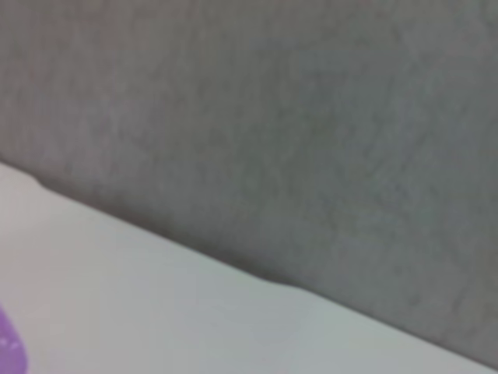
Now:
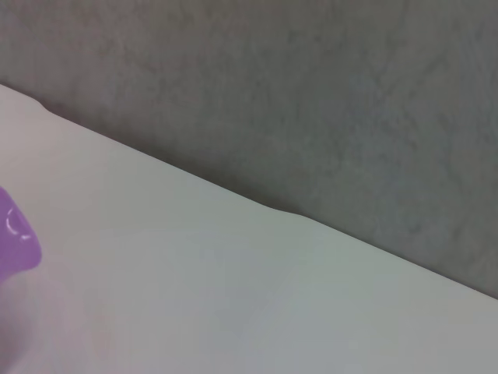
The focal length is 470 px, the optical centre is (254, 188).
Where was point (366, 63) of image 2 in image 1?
[355, 138]
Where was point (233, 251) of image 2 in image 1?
[229, 335]
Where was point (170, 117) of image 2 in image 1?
[165, 190]
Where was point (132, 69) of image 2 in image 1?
[127, 145]
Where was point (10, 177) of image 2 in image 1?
[2, 265]
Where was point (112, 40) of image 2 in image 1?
[107, 118]
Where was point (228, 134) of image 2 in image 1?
[222, 206]
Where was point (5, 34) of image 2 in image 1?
[1, 113]
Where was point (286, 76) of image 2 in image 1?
[278, 150]
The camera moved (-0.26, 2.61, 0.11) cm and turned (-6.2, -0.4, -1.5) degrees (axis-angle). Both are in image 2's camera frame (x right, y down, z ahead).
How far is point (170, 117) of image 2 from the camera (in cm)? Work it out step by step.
Same point in image 1: (165, 190)
Lens distortion: small
Corrected for the turn = (165, 190) rotated by (6.2, 0.4, 1.5) degrees = (169, 137)
Parallax in y = 137 - 117 = 20 px
Pixels from centre = 137 - 188 = -51 px
Depth = (focal length × move down - pixels from centre × move ahead) / parallax = (470 × 2.61 - (-51) × 0.11) / 20 = (1226.7 - (-5.61)) / 20 = 1232.31 / 20 = 61.6 cm
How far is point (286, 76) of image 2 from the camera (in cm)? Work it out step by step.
Same point in image 1: (278, 150)
Lens distortion: small
Corrected for the turn = (278, 150) rotated by (6.2, 0.4, 1.5) degrees = (283, 99)
Parallax in y = 99 - 76 = 23 px
Pixels from centre = 99 - 188 = -89 px
Depth = (focal length × move down - pixels from centre × move ahead) / parallax = (470 × 2.61 - (-89) × 0.11) / 23 = (1226.7 - (-9.79)) / 23 = 1236.49 / 23 = 53.8 cm
